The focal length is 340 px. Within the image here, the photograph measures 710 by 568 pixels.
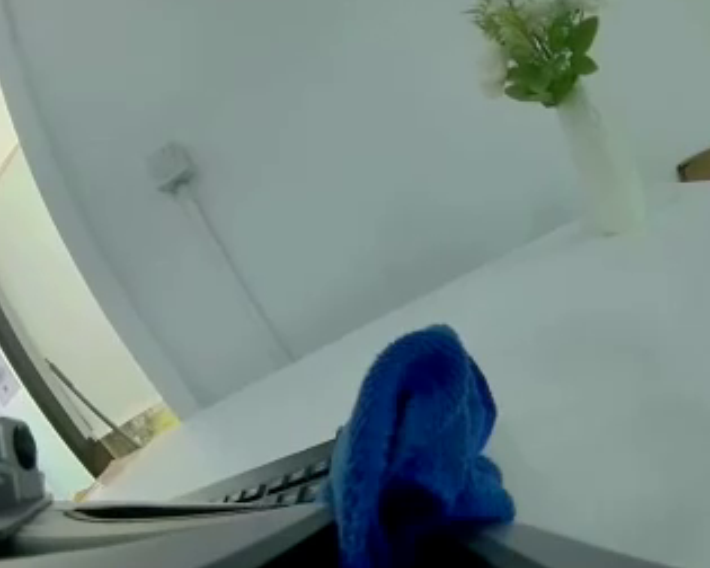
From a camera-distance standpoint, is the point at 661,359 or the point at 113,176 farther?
the point at 113,176

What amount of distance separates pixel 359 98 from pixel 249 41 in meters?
0.275

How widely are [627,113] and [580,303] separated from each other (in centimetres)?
65.9

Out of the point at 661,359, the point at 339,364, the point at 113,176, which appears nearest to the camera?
the point at 661,359

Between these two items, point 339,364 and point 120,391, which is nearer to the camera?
point 339,364

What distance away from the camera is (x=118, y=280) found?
0.772 meters

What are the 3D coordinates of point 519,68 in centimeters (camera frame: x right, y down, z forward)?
(16.8, -23.3, 31.3)

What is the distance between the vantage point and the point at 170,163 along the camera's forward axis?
716mm

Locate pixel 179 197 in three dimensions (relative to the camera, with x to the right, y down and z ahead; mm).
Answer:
(-396, -202, 732)

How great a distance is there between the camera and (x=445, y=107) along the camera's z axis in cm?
65.5

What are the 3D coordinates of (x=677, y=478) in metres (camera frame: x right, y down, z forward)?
(0.135, 0.077, 0.092)

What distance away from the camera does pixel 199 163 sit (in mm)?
716

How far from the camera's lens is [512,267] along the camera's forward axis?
0.467m

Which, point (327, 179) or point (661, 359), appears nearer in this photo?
point (661, 359)

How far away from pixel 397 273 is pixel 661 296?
0.539 m

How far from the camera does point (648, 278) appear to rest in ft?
0.781

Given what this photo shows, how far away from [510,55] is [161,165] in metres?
0.723

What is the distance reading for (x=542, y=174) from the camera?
660 mm

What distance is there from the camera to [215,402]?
81.2 cm

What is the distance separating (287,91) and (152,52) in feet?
1.169

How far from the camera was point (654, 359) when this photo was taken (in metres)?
0.158

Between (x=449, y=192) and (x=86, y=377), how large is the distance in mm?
1581

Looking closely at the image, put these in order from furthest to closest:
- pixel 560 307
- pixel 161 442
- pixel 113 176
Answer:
1. pixel 113 176
2. pixel 161 442
3. pixel 560 307
